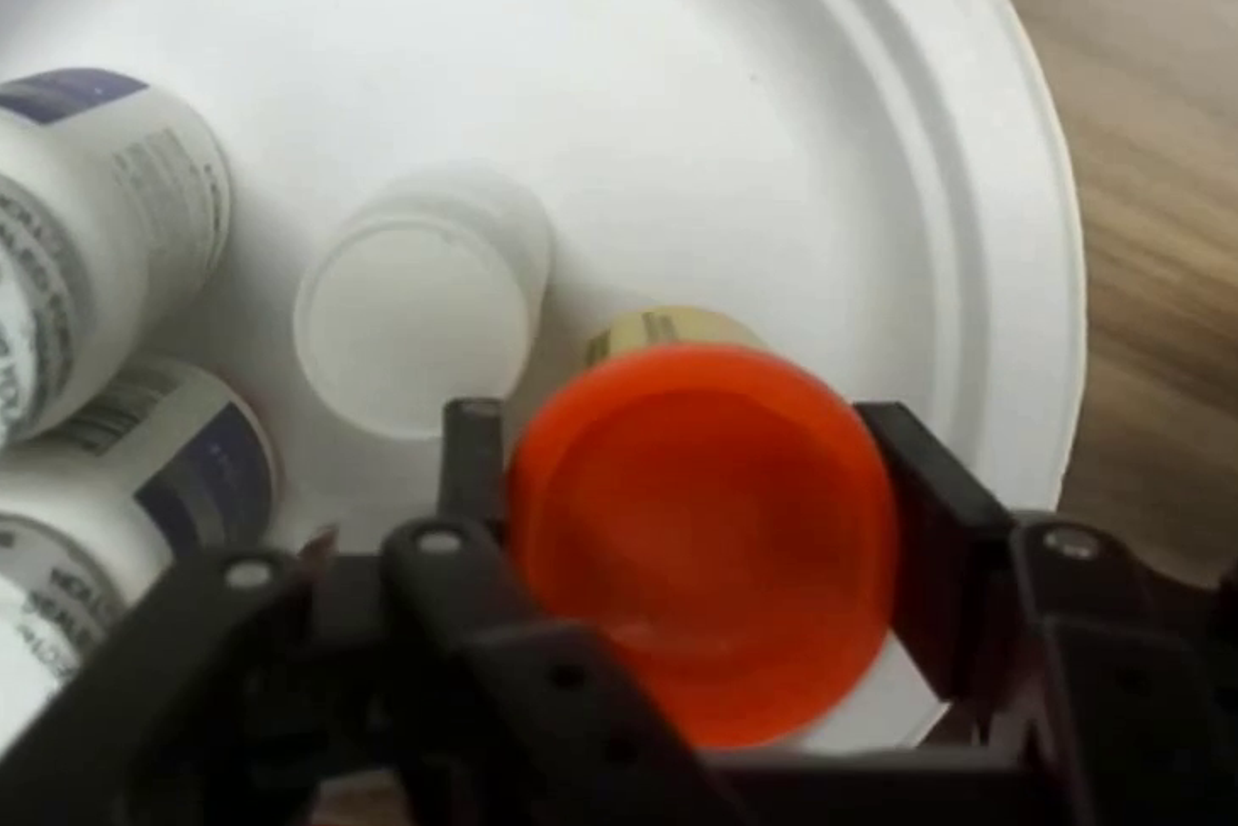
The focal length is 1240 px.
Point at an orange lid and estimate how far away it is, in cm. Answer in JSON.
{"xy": [699, 487], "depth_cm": 15.3}
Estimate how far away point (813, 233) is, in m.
0.208
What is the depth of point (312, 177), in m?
0.216
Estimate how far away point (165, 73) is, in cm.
21.4
